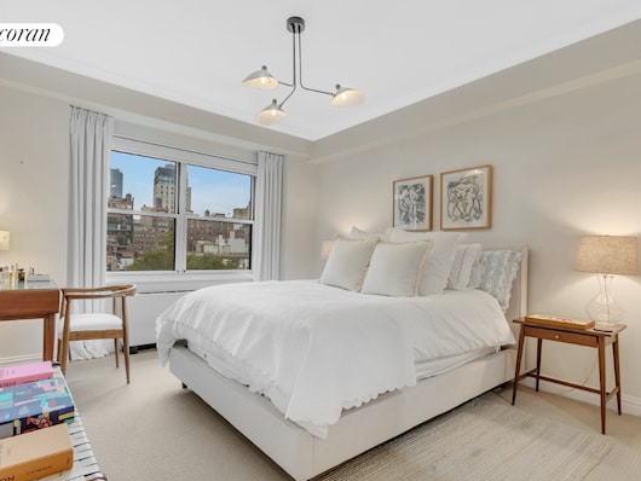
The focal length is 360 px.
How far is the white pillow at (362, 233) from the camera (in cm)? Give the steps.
Opposite edges: (349, 229), (378, 239)
Actual span ~ 31.6 cm
Span in the image = sqrt((378 - 349)**2 + (239 - 229)**2) = 31 px
Distance from the camera = focal length * actual span / span in the image = 360 * 31.6 / 31 = 367.0 cm
